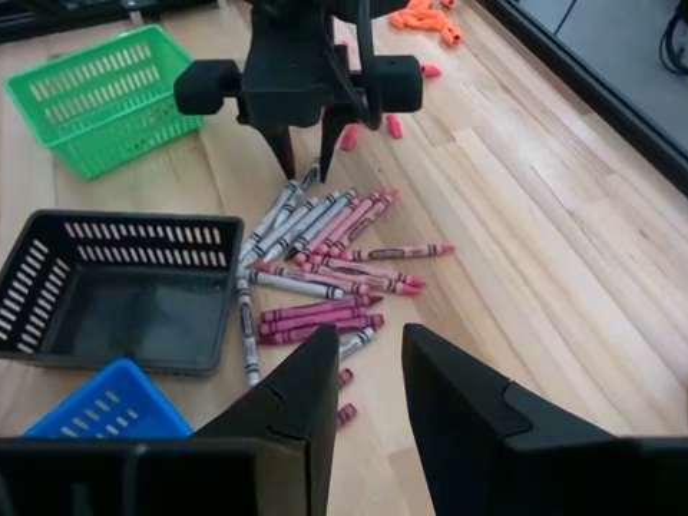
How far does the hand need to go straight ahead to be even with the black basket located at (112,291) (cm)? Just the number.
22.9
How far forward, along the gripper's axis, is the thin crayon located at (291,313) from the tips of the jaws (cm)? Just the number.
21.0
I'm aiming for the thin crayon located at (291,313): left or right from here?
left
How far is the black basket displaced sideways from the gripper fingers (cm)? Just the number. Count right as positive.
-18.0
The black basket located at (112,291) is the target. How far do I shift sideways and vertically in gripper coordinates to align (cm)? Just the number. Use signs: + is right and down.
[-18.0, 9.1]
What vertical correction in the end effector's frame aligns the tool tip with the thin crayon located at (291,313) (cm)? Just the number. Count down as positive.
9.9
